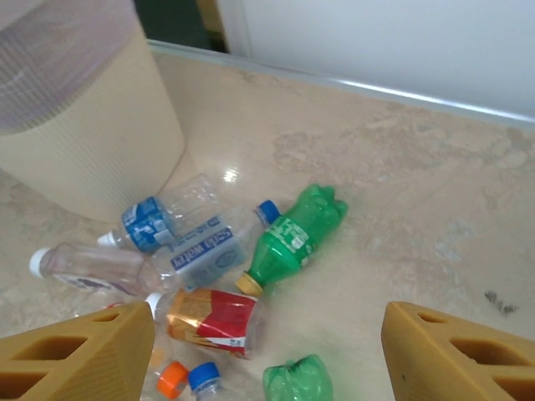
From the wrist camera, does the yellow cap at 247,286 show up left or right of the gripper?
1: right
2: left

2

How far forward along the gripper's pointing direction does the blue label at 147,223 sit relative to the gripper's fingertips?
1: 25 inches
2: 17 inches
3: 11 inches

3

Which way should I jog the tool to line it up with the dimpled green bottle at 285,248, left or right?
1: right
2: left

1

The blue label at 147,223 sideways from the fingers: how far?
1: left: 6 inches
2: right: 6 inches

1

